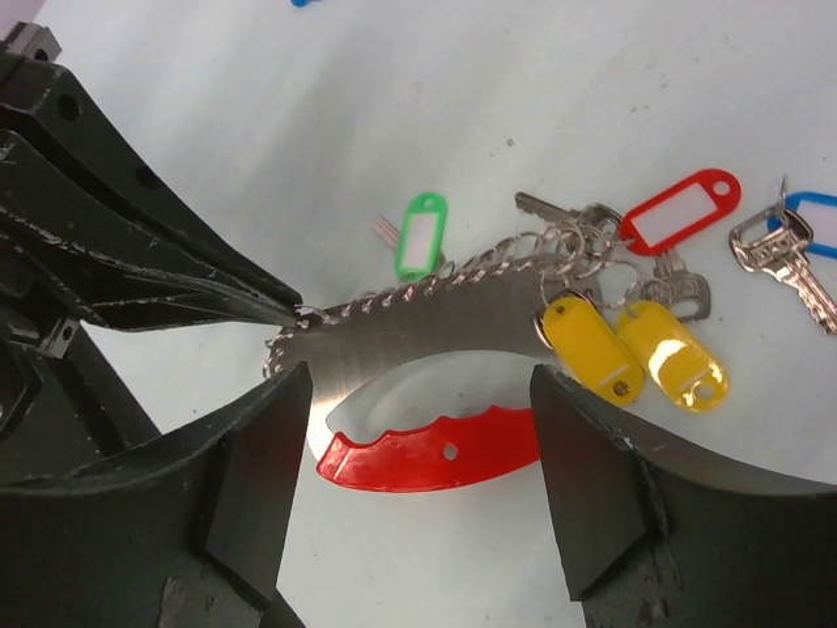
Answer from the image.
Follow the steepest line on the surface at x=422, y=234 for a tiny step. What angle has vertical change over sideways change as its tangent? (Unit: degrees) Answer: 1
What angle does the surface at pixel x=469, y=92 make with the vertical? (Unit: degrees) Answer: 90
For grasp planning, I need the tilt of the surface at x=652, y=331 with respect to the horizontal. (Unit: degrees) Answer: 10
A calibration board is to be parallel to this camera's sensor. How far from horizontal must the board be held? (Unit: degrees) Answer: 30
